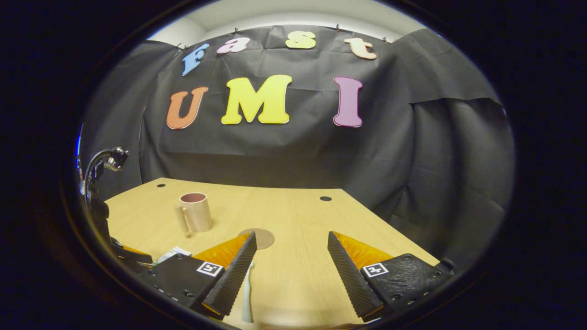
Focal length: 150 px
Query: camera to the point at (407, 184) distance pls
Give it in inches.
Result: 23.9
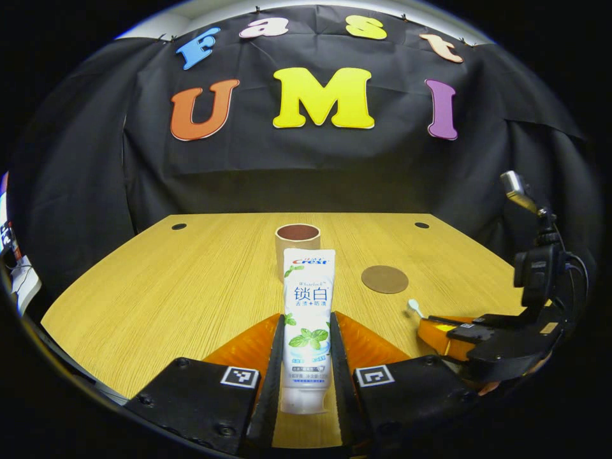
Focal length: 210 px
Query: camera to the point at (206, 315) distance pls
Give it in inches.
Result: 9.6
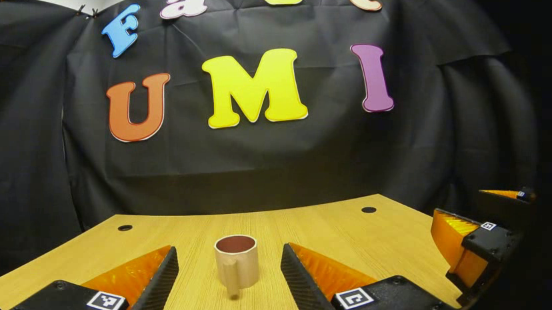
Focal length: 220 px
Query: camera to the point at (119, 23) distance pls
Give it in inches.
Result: 24.5
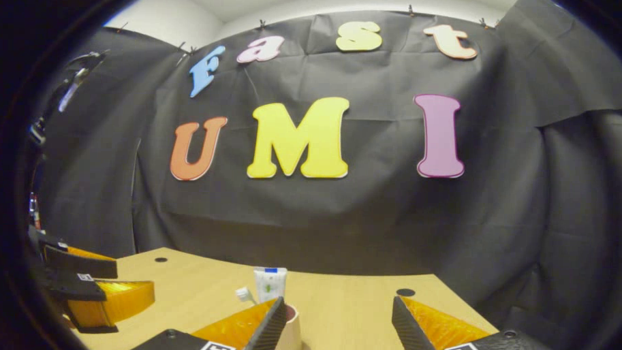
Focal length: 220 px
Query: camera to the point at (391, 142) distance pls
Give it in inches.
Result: 24.3
